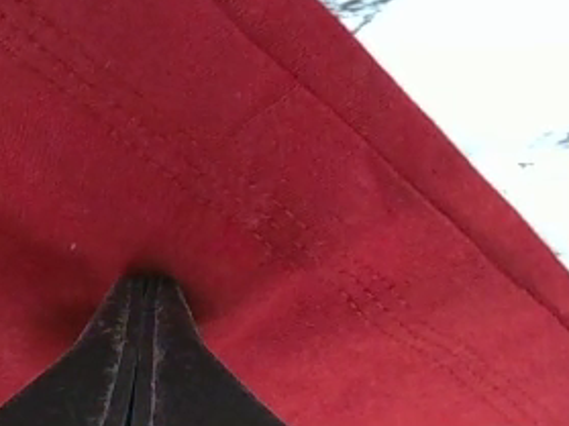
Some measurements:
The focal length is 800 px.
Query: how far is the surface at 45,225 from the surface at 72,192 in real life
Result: Approximately 0.9 cm.
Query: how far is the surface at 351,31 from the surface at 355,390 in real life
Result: Approximately 8.3 cm.
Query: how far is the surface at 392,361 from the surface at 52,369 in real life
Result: Approximately 8.8 cm.
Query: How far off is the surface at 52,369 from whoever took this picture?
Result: 9.7 cm from the camera.
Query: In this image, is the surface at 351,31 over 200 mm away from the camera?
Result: No.
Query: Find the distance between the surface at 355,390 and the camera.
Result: The depth is 17.4 cm.
